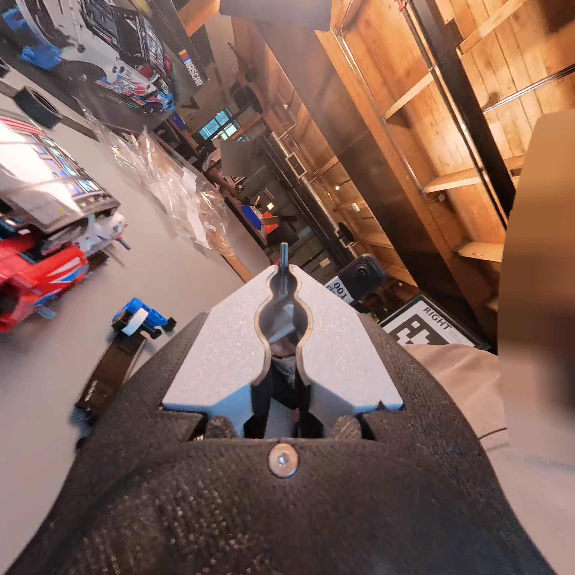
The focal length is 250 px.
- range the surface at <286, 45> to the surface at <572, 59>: 3.29m
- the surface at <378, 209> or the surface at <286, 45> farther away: The surface at <378, 209>
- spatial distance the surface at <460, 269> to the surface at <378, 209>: 1.71m
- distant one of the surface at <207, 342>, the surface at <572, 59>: The surface at <572, 59>
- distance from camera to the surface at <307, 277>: 0.12m
